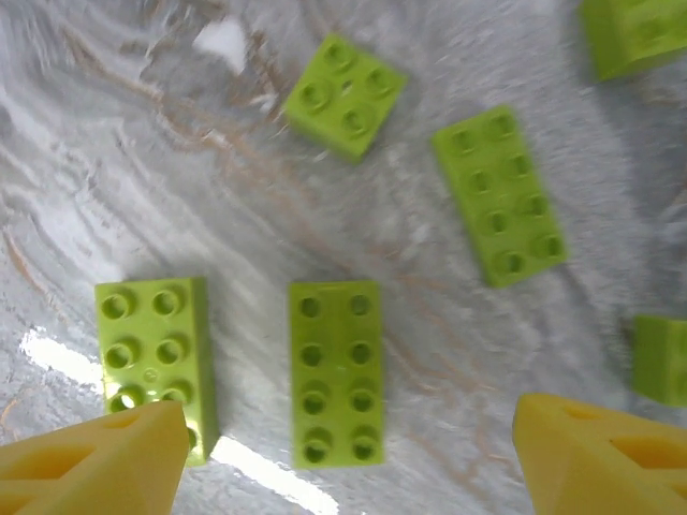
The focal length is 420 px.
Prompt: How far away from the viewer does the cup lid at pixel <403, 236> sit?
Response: I'd need a view that shows the cup lid, and this one doesn't.

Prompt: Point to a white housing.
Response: This image doesn't seem to have a white housing in it.

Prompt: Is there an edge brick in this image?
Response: Yes.

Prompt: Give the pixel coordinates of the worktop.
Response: <128, 161>

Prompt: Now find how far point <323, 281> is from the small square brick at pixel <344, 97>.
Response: Roughly 67mm.

